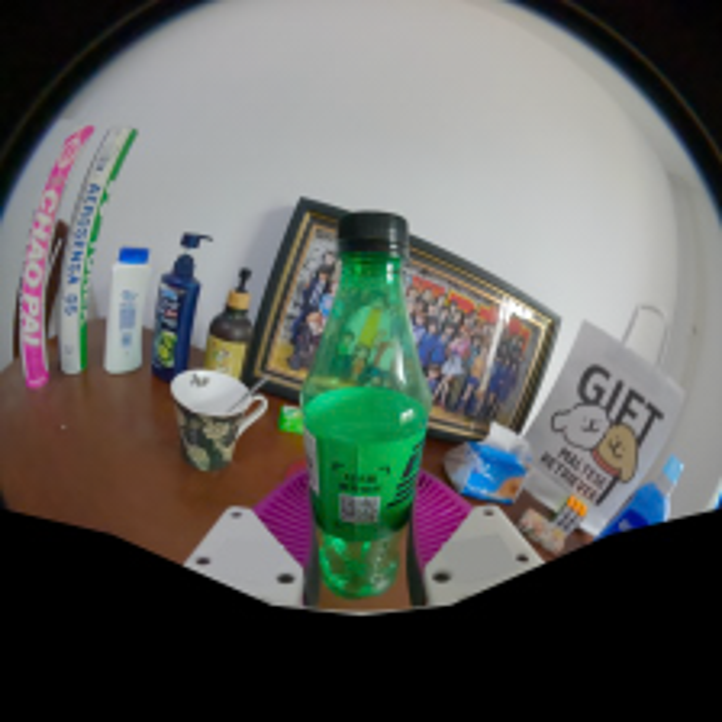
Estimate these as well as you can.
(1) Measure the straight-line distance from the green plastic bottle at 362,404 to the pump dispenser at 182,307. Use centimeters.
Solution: 39.0
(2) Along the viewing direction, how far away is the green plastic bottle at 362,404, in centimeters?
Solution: 8.9
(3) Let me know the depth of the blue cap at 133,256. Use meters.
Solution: 0.296
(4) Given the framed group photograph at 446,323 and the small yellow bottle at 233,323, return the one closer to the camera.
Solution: small yellow bottle
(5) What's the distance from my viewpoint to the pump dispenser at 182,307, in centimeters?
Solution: 35.6
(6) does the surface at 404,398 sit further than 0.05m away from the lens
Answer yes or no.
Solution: Yes
